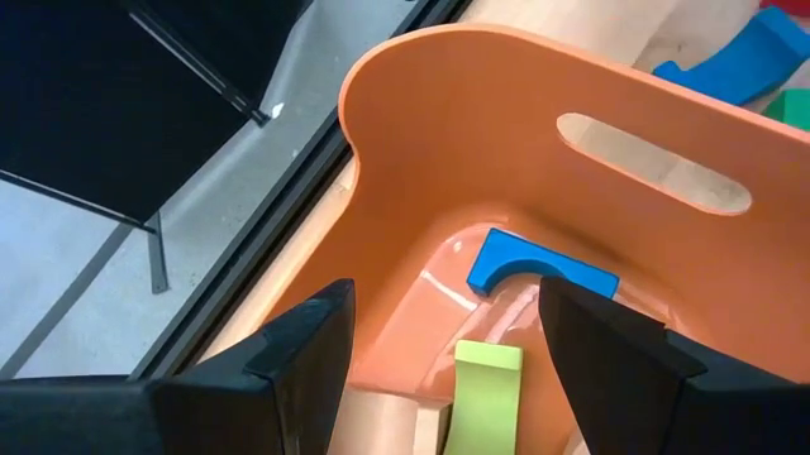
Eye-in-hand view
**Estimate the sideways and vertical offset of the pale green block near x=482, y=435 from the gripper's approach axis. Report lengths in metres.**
right 0.022m, down 0.089m

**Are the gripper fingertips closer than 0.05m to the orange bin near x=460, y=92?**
no

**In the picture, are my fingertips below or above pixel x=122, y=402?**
above

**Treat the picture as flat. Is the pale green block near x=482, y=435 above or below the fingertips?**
below

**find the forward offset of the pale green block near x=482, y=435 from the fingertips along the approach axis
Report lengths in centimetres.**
4.0cm

